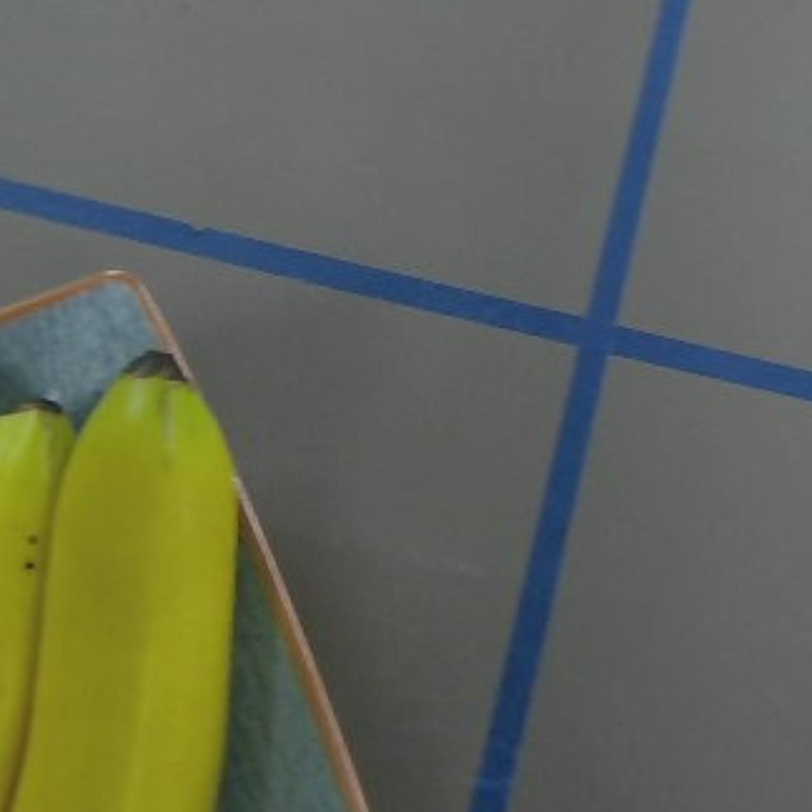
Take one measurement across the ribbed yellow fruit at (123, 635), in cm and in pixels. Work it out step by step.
True size ≈ 4.1 cm
Edges: (44, 621), (229, 654)
Size in the image = sqrt((229 - 44)^2 + (654 - 621)^2) = 188 px
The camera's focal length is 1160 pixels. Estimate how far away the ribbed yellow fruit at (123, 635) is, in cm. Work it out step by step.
Depth = focal length * true size / size in the image = 1160 * 4.1 / 188 = 25.3 cm
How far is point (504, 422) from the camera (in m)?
0.37
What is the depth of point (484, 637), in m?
0.35
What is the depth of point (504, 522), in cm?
35.8
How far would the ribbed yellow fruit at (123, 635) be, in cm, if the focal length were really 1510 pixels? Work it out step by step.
Depth = focal length * true size / size in the image = 1510 * 4.1 / 188 = 32.9 cm
